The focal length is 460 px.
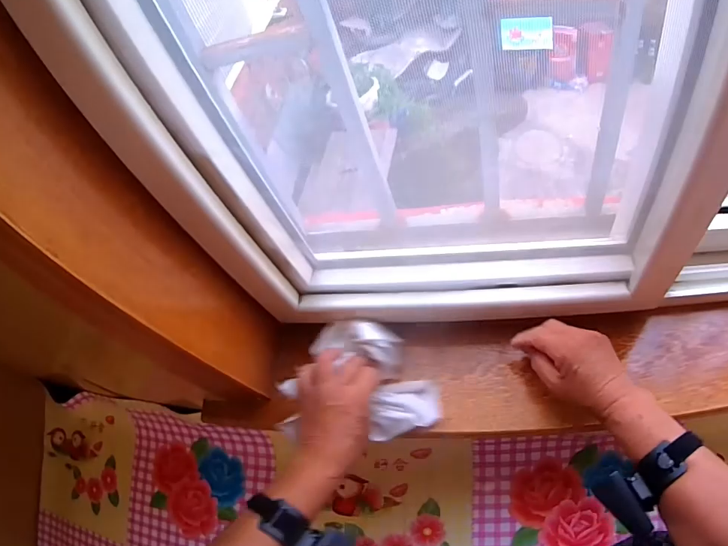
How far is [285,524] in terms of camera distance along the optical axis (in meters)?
0.36

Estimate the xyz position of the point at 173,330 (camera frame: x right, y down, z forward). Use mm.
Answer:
(-172, 52, 388)

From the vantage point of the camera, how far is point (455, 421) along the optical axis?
47.6cm

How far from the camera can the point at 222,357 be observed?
45.9cm

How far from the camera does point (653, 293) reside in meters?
0.42

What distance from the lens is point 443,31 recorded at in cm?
241.3

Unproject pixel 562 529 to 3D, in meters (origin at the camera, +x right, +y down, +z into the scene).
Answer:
(0.263, 0.366, 0.533)

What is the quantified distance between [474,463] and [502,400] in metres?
0.18

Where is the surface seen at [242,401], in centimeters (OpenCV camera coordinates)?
(-15.8, 16.4, 56.6)

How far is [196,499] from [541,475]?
1.837ft

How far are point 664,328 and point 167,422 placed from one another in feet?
2.57

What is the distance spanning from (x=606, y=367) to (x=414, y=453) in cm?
34.4

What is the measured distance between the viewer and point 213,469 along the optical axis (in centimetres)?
71.0

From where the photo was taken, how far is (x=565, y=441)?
1.888ft

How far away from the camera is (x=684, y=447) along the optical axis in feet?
0.99

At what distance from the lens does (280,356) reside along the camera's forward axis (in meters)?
0.58
